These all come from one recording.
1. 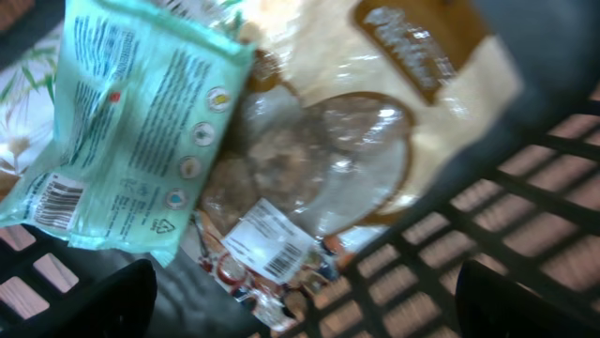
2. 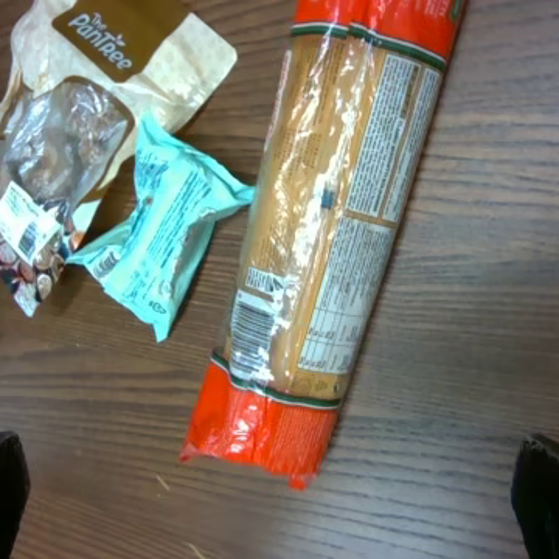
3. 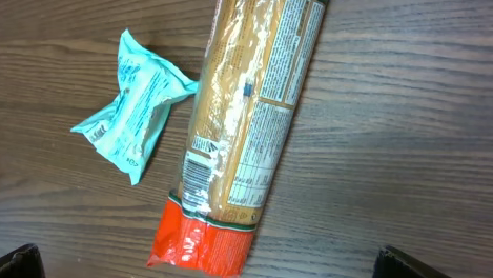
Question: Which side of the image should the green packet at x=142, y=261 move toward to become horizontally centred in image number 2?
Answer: right

